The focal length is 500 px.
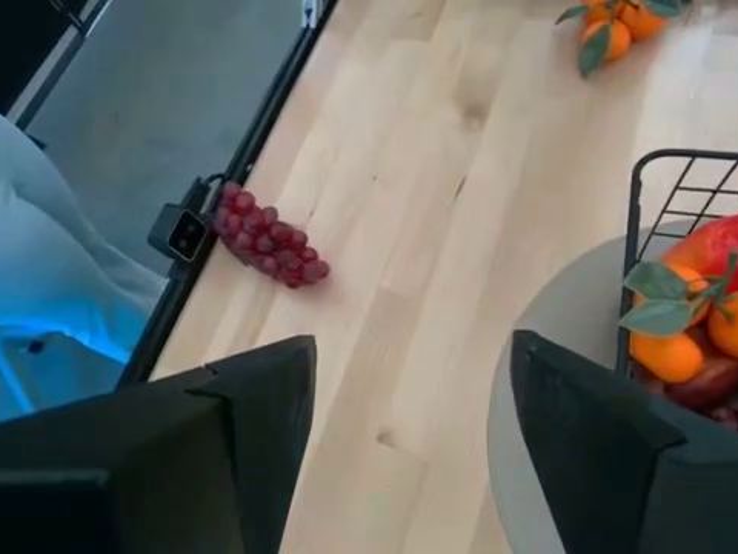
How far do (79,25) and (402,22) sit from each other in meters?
2.501

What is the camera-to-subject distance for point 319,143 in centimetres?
56.4

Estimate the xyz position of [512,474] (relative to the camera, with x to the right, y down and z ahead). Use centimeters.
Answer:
(11.2, 15.4, 38.8)

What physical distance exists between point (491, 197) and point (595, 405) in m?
0.435

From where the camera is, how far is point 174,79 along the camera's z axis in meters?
2.131

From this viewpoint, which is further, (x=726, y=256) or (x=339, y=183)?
(x=339, y=183)

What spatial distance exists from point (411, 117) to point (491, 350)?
275mm

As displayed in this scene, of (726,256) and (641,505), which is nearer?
(641,505)

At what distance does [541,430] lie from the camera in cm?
9.3

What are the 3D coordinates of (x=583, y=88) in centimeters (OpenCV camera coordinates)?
(22.3, -19.7, 51.7)

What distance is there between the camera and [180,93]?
82.01 inches

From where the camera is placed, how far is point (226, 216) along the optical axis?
485 mm

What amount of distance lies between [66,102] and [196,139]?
0.799 metres

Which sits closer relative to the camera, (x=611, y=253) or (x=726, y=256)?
(x=726, y=256)

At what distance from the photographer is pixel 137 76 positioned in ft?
7.211

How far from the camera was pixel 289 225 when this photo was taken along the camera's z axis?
48.8 centimetres

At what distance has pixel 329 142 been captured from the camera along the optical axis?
56.2cm
